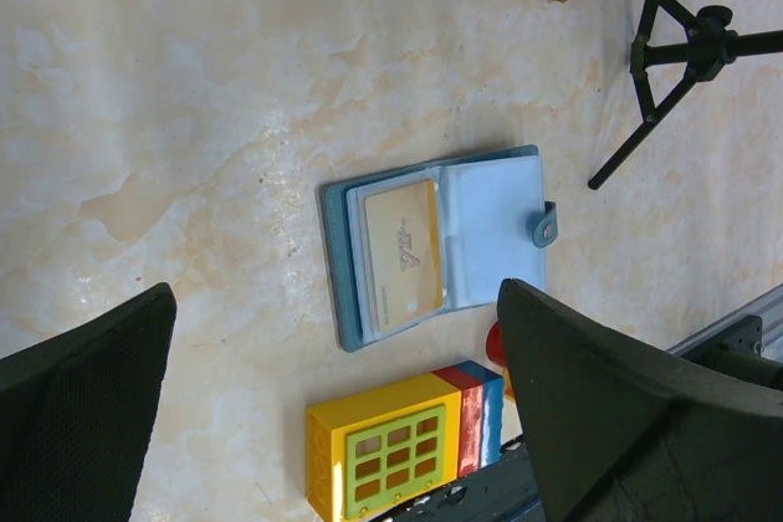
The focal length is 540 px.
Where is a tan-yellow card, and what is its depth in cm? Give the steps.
Pixel: (402, 208)
Endpoints: (398, 188), (412, 319)
Apparent span = √((412 − 398)² + (319 − 188)²) = 132 px
True span ≈ 8.4 cm
Distance = focal length × true span / apparent span = 540 × 8.4 / 132 = 34.4 cm
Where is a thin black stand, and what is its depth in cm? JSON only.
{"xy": [712, 46], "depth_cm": 36.8}
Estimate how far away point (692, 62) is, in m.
0.38
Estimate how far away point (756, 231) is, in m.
0.59
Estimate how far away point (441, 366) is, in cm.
37.6
